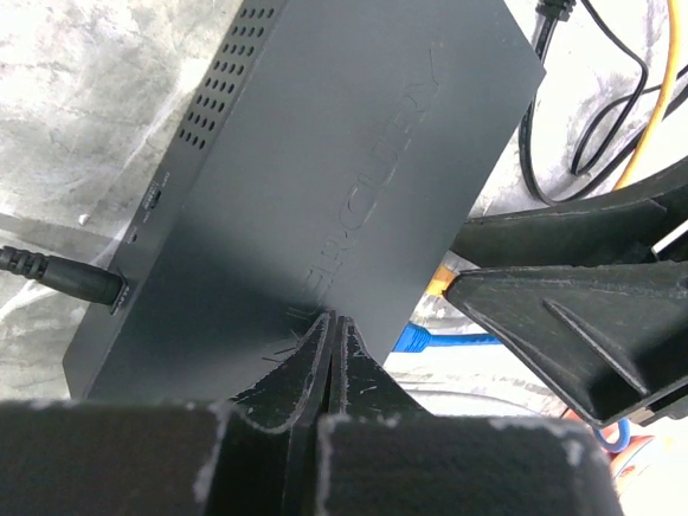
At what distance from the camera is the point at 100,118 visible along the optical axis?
11.6cm

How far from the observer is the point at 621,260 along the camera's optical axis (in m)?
0.201

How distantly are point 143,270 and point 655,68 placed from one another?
299 mm

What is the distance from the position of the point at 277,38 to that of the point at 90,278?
0.238ft

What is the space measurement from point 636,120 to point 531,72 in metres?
0.159

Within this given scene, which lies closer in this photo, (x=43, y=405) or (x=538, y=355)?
(x=43, y=405)

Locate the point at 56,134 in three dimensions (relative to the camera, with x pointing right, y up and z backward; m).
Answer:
(-0.069, 0.029, -0.112)

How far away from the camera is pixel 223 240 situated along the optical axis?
12.0cm

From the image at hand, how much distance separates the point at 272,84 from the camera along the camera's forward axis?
11.2 cm

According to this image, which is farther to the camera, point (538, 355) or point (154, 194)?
point (538, 355)

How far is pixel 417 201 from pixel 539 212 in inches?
2.88

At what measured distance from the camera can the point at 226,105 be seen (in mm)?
109

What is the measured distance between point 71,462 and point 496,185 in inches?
8.44

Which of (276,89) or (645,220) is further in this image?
(645,220)

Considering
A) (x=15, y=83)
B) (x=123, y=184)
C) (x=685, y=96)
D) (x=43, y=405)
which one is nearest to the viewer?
(x=43, y=405)

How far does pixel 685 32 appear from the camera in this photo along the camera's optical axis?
0.271 meters

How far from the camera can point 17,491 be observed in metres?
0.031

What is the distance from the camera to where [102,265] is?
0.129 metres

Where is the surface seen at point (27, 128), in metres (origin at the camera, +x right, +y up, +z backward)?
(-0.073, 0.030, -0.109)

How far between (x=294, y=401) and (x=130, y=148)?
0.083 m

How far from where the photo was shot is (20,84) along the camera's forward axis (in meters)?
0.105

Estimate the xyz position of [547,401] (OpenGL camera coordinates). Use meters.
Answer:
(0.165, -0.117, -0.367)

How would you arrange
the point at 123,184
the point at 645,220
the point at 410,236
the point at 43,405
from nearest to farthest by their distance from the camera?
the point at 43,405, the point at 123,184, the point at 410,236, the point at 645,220
